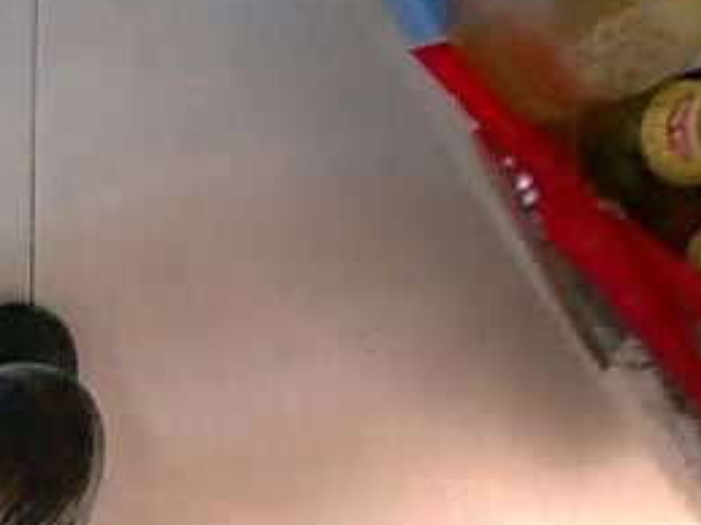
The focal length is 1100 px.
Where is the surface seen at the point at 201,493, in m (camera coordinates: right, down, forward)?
(-0.088, 0.136, 0.637)

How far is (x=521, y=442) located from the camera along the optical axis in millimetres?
669

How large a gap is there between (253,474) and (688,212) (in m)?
0.337

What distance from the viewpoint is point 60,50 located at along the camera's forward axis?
60.5 cm

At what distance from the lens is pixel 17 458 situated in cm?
8.2

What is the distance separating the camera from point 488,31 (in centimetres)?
40.2

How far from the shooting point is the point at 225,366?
2.080 ft

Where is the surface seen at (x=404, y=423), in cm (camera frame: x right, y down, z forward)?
(3.2, 9.7, 65.6)

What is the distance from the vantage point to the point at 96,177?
0.613 metres

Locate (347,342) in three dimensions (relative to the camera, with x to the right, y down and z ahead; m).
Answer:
(-0.002, 0.048, 0.645)

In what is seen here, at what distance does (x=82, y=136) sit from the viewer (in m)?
0.610

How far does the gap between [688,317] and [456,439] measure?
0.310m

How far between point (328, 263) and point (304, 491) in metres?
0.137

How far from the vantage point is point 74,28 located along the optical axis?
0.605 meters

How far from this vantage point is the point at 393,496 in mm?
659
